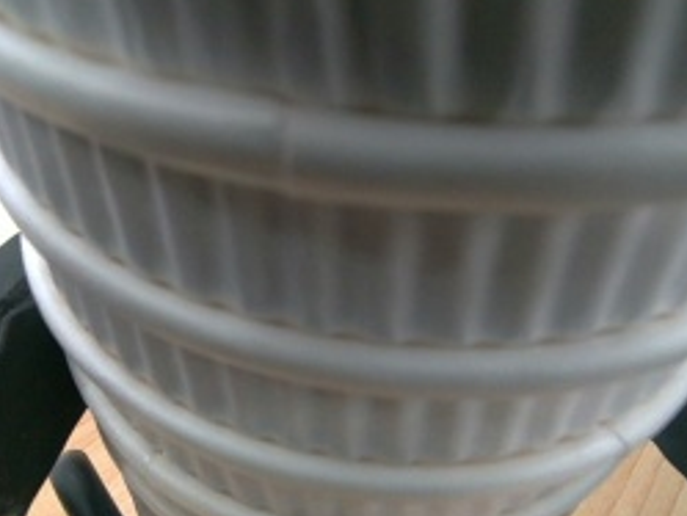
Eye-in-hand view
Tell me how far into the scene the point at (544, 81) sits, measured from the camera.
around 3.5 centimeters

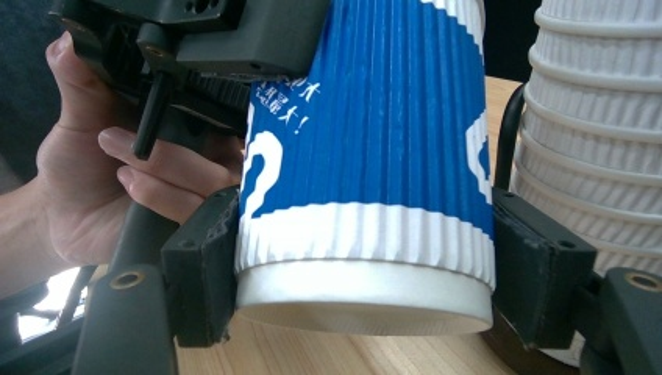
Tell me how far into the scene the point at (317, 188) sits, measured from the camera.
around 6.3 centimeters

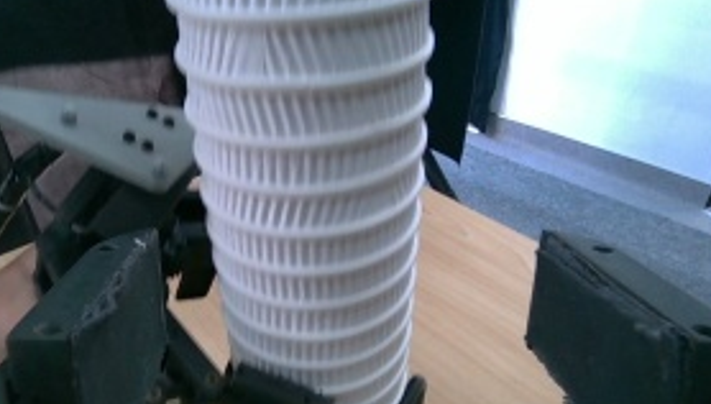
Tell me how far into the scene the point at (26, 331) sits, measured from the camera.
around 6.1 centimeters

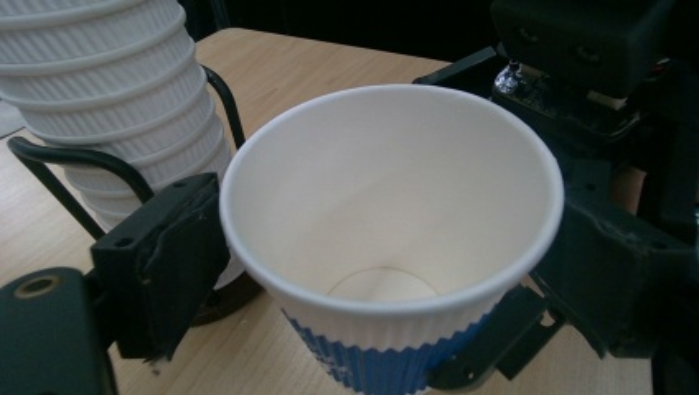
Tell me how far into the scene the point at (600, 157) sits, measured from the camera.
around 11.7 centimeters

